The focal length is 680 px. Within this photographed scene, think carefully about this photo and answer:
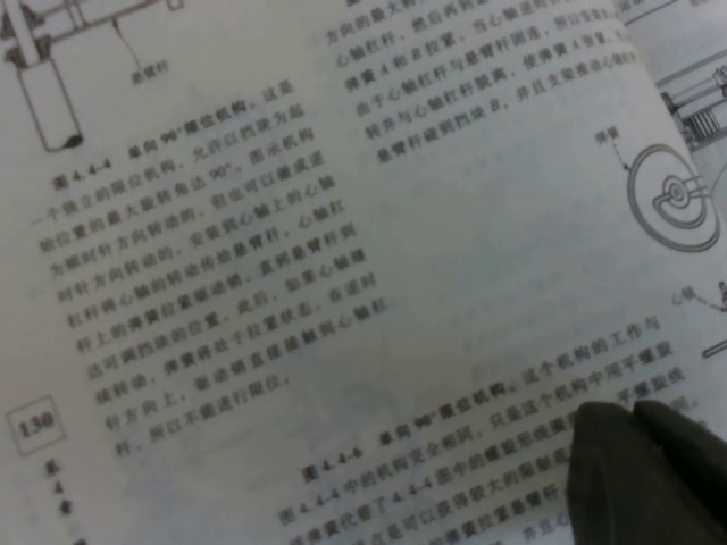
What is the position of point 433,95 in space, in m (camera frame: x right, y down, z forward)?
(0.017, -0.042, 0.157)

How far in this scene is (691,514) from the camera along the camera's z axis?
0.252 ft

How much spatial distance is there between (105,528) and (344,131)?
0.095m

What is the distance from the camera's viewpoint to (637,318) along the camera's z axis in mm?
156

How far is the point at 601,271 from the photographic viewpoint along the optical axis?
0.156 metres

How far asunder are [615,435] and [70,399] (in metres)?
0.095

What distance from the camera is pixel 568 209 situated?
0.517 feet

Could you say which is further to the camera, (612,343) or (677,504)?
(612,343)

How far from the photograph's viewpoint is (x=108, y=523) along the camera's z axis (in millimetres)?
125

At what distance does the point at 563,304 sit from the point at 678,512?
0.081 m

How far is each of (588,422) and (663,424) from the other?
1.0 cm

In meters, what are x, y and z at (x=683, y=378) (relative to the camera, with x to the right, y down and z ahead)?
(0.071, 0.021, 0.152)

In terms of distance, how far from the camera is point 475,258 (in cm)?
15.5

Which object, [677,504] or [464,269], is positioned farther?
[464,269]

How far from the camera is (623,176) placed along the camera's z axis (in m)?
0.158

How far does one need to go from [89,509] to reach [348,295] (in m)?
0.065

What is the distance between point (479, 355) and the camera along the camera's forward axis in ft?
0.494

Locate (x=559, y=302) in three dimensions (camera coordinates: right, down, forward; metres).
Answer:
(0.045, 0.005, 0.155)

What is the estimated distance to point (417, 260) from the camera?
0.506ft

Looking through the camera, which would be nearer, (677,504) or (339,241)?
(677,504)

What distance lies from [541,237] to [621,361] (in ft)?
0.107
